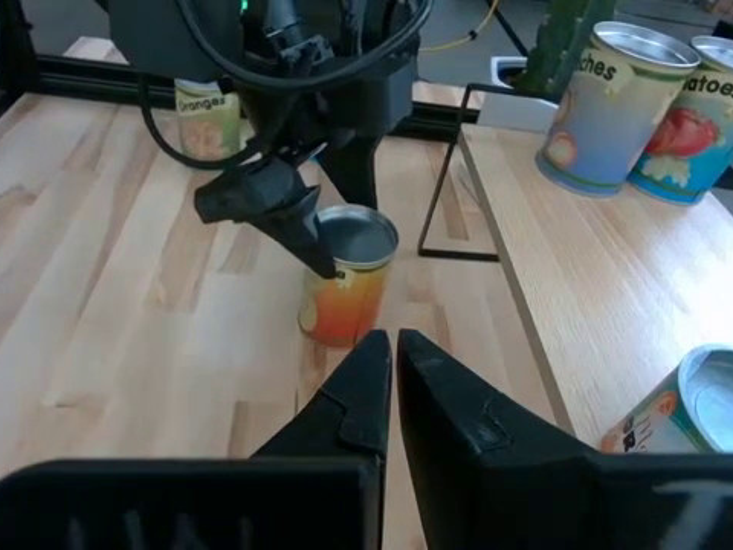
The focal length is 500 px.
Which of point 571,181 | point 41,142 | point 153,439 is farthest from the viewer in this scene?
point 41,142

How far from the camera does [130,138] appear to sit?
0.578m

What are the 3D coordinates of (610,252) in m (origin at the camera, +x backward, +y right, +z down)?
(-0.321, 0.155, -0.014)

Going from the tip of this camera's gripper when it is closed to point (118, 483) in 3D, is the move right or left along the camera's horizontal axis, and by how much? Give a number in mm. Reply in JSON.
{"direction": "left", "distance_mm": 25}

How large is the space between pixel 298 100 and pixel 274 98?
0.015m

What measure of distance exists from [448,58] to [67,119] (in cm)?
291.0

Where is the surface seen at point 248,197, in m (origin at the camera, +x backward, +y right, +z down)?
(-0.266, -0.063, -0.041)

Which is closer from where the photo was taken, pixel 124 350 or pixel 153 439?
pixel 153 439

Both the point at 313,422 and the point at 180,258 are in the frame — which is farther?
the point at 180,258

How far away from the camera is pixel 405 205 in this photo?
56.9 centimetres

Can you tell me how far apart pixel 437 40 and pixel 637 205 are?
329.1 cm

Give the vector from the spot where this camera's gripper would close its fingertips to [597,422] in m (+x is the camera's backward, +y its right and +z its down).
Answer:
(-0.117, 0.096, 0.048)

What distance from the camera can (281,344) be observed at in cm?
40.5

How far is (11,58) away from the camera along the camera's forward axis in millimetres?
573

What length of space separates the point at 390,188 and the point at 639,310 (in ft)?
1.150

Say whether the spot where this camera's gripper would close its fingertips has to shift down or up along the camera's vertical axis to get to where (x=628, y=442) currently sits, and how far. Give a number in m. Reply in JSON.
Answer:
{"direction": "down", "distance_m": 0.047}

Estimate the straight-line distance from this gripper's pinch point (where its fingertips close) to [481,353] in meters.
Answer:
0.340

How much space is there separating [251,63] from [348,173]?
0.128 metres

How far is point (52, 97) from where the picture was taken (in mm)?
611

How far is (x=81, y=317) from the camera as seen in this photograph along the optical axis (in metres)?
0.391

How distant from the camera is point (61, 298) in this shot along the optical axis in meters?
0.400

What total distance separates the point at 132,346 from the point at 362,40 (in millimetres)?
276

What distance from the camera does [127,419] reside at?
1.111ft

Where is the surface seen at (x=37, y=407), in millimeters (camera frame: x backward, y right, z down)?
(-333, -224, 90)

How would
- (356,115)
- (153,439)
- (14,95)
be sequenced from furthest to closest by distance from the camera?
(14,95), (153,439), (356,115)

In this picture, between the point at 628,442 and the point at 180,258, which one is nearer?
the point at 628,442

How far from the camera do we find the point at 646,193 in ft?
1.244
